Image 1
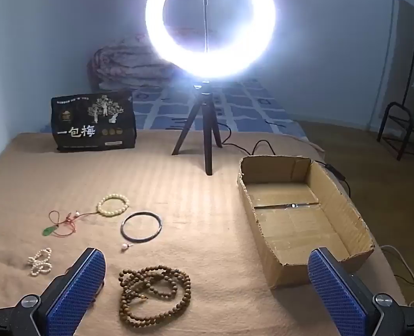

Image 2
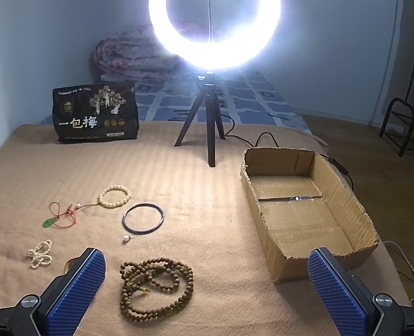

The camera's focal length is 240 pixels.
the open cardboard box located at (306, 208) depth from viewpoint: 41.0 cm
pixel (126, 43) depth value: 106.7 cm
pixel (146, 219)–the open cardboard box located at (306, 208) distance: 28.3 cm
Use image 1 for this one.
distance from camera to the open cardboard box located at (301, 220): 40.1 cm
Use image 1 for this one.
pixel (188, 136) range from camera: 67.9 cm
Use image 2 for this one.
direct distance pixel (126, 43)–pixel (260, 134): 88.6 cm
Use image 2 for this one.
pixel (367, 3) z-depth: 123.2 cm
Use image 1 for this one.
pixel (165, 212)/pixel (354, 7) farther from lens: pixel (354, 7)
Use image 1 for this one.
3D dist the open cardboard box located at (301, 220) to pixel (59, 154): 62.0 cm
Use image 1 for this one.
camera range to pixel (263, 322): 25.0 cm
